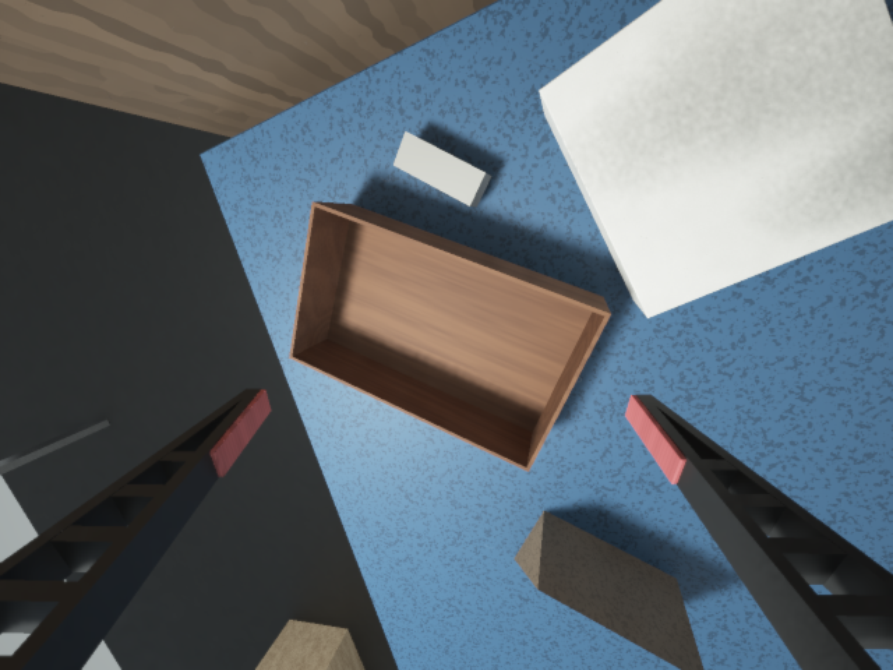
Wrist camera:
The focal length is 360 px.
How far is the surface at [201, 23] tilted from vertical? 0 deg
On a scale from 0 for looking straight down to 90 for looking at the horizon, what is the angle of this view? 25 deg
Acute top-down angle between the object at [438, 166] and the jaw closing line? 26 deg
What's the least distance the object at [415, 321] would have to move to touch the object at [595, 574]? 84 mm
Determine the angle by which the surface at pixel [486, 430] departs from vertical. 0 deg
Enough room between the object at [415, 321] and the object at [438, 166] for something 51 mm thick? No
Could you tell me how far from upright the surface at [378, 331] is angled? 90 deg
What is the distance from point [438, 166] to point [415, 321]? 131 mm
